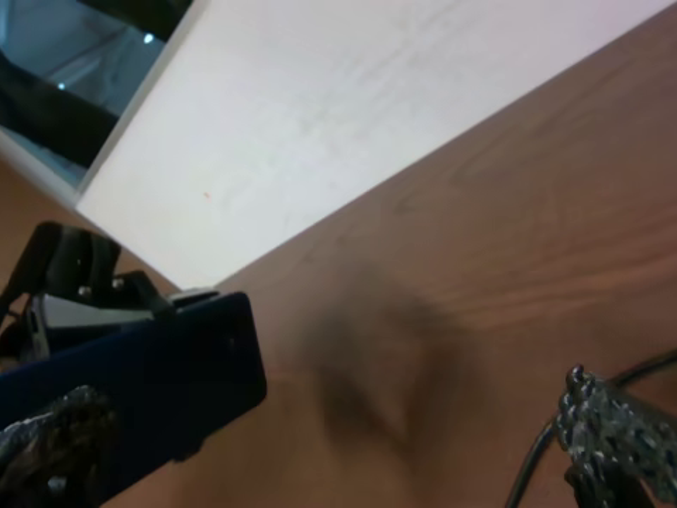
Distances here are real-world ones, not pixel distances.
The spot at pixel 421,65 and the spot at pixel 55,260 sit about 0.462 m from each other.
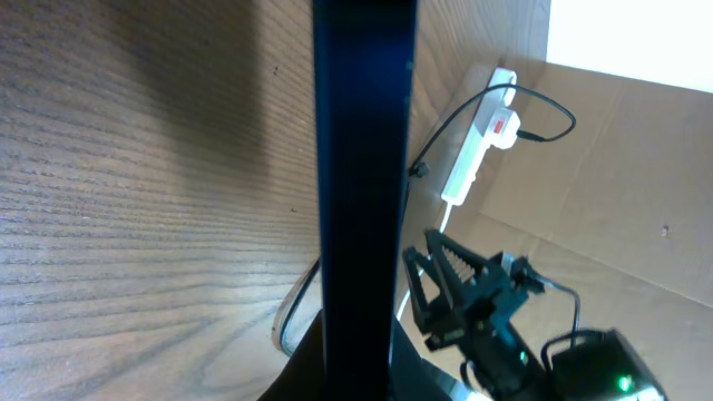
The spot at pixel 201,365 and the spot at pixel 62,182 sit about 0.148 m from each other.
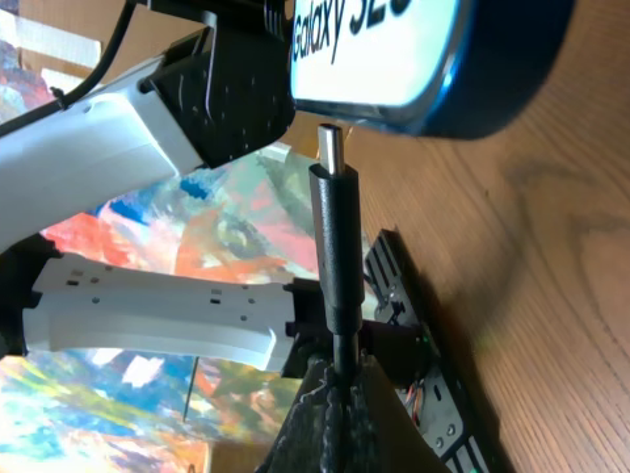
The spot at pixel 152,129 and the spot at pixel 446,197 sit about 0.357 m from each other.
